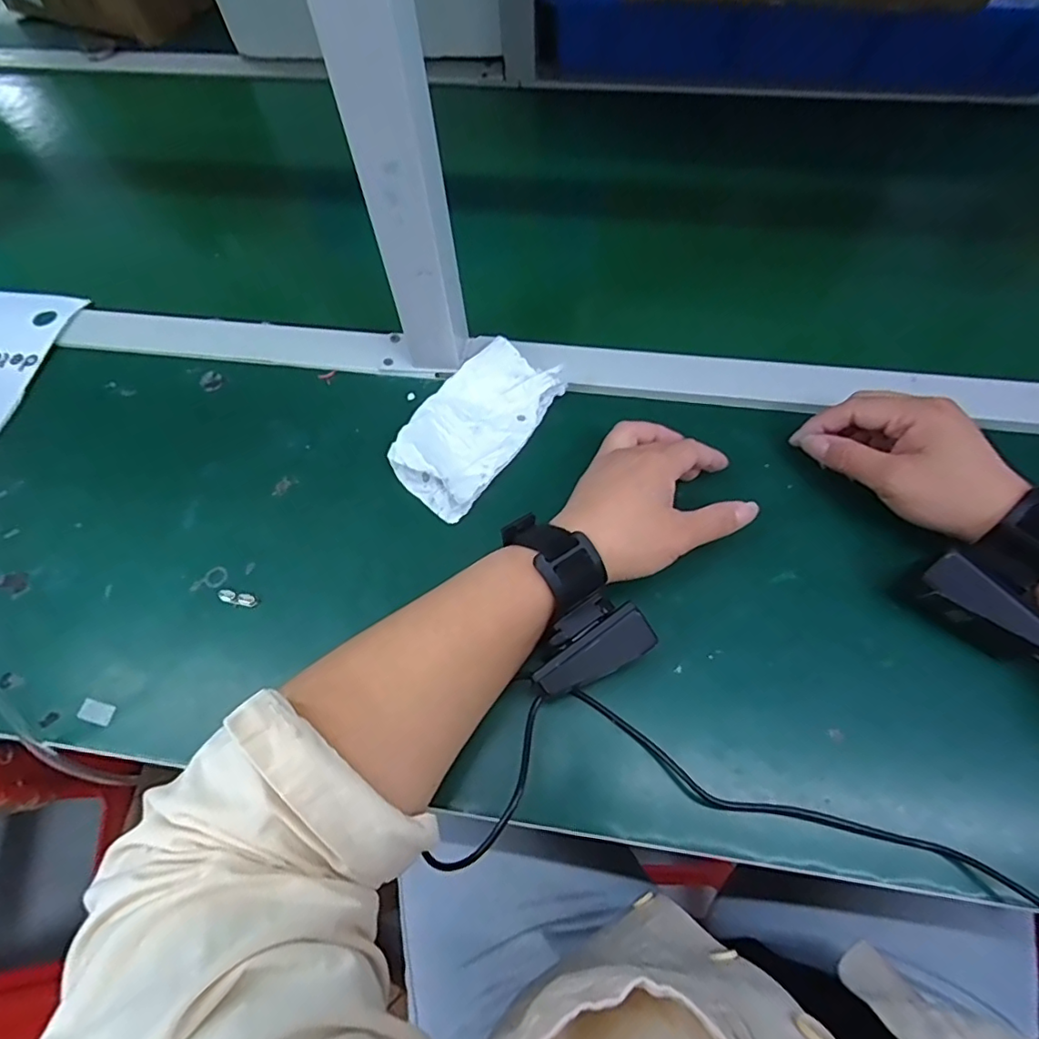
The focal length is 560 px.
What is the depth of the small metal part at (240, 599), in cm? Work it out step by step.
Endpoints: (216, 594), (258, 602)
True size ≈ 2.7 cm
Size in pixels = sqrt((258 - 216)^2 + (602 - 594)^2) = 43 px
Distance = focal length * true size / size in pixels = 560 * 2.7 / 43 = 35.2 cm
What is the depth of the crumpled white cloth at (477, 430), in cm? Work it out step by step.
Endpoints: (558, 366), (433, 512)
True size ≈ 14.0 cm
Size in pixels = sqrt((558 - 433)^2 + (512 - 366)^2) = 192 px
Distance = focal length * true size / size in pixels = 560 * 14.0 / 192 = 40.8 cm
